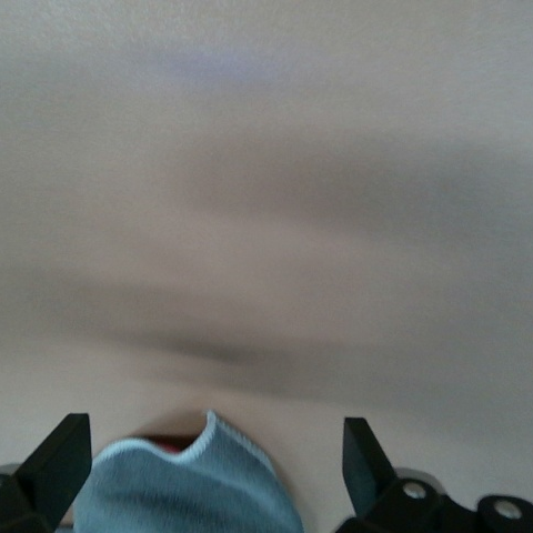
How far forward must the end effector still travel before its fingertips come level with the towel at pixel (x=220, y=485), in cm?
6.7 cm.
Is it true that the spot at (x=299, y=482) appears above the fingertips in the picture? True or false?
False.
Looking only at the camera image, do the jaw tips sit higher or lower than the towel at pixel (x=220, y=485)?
Higher.
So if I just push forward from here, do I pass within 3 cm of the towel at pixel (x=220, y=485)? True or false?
False.
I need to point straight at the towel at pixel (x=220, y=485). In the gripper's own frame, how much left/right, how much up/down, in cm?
Left: 0.5 cm; down: 7.0 cm.
